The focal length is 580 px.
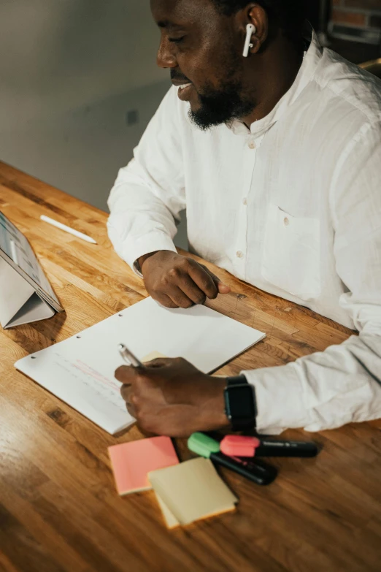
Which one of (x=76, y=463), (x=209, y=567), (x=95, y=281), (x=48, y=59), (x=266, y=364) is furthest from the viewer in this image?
(x=48, y=59)

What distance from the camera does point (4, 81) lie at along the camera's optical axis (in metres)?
2.74

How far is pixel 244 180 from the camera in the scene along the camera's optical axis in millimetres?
1321

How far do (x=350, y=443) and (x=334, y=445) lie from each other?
0.08ft

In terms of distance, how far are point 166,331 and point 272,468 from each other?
377mm

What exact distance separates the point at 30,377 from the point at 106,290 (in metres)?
0.32

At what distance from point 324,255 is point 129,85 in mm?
2313

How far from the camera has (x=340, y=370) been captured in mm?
866

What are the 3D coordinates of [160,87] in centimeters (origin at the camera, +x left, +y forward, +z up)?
(17, 330, 112)

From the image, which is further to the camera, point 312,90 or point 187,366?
point 312,90

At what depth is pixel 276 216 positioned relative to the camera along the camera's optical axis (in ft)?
4.13

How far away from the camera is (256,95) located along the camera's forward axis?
118 cm

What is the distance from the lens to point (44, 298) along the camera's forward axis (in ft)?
3.68

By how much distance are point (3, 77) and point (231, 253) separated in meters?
1.86

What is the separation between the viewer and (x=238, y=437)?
0.80 m

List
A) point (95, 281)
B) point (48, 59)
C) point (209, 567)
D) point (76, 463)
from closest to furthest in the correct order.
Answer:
point (209, 567) → point (76, 463) → point (95, 281) → point (48, 59)

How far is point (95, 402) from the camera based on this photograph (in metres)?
0.91

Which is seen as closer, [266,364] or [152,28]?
[266,364]

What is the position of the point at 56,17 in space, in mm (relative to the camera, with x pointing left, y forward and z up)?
(636, 2768, 1272)

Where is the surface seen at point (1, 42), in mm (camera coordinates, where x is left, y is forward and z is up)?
(861, 2660, 1109)

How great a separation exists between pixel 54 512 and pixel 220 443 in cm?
23

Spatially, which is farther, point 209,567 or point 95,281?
point 95,281

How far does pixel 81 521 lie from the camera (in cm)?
72
